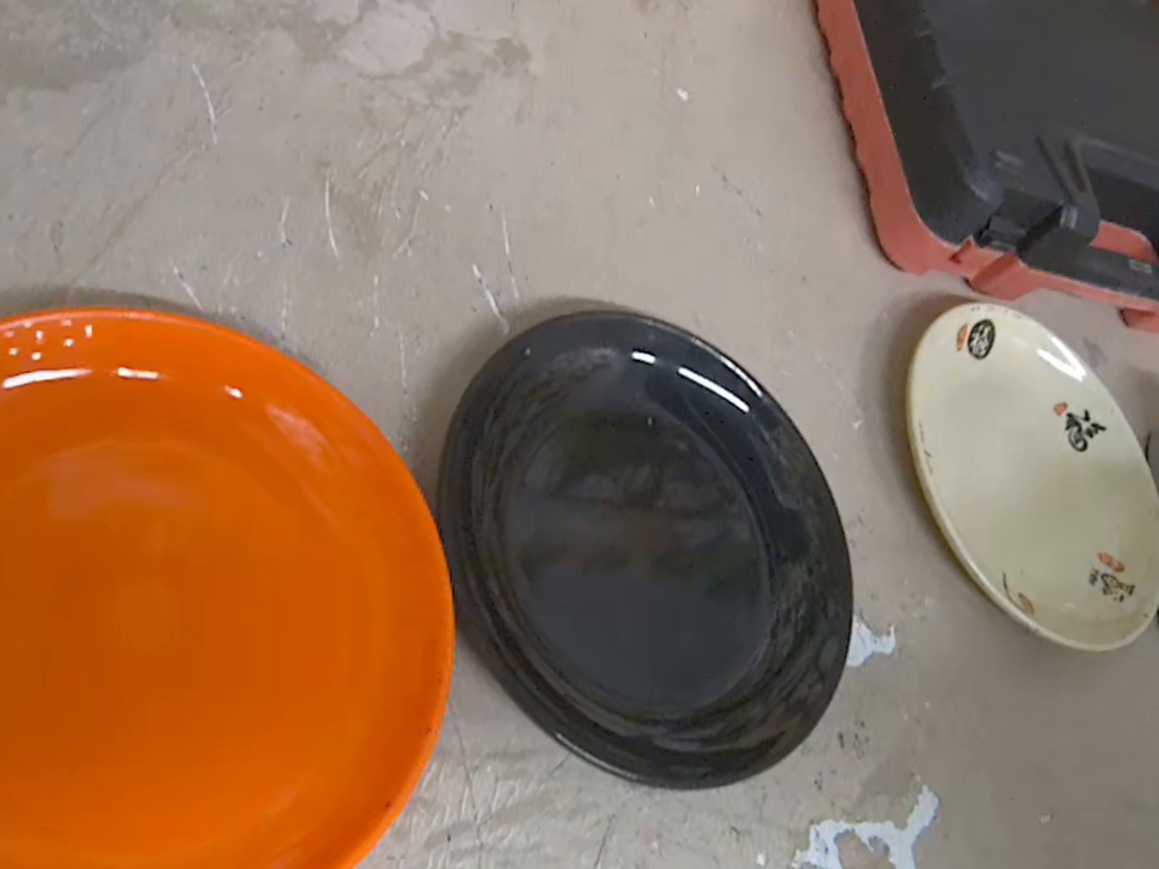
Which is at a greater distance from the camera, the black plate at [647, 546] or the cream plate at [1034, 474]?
The cream plate.
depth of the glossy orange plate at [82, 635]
23 cm.
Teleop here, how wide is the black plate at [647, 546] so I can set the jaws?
15 cm.
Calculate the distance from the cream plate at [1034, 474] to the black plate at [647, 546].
22 cm.
